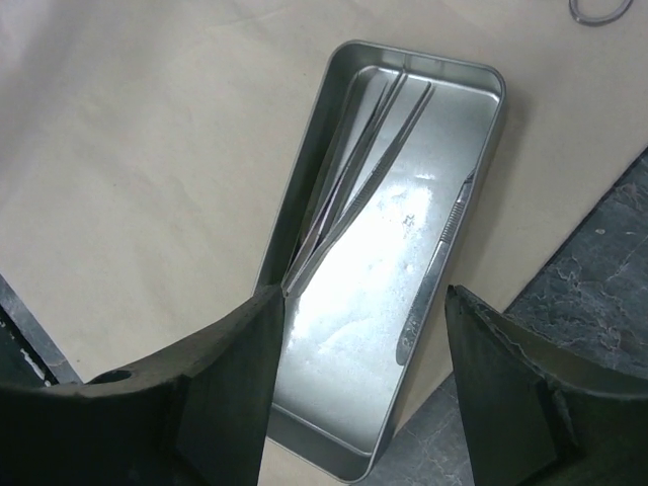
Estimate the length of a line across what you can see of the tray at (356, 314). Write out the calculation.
Real size ≈ 21.2 cm
Opposite edges: (289, 449), (429, 55)
Apparent size = √((429 − 289)² + (449 − 55)²) = 418 px
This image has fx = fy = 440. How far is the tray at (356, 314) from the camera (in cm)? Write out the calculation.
Depth = focal length × real size ÷ apparent size = 440 × 21.2 ÷ 418 = 22.3 cm
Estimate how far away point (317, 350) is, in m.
0.241
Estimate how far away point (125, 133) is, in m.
0.289
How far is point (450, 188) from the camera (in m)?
0.221
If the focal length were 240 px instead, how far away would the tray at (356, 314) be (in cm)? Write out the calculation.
Depth = focal length × real size ÷ apparent size = 240 × 21.2 ÷ 418 = 12.2 cm
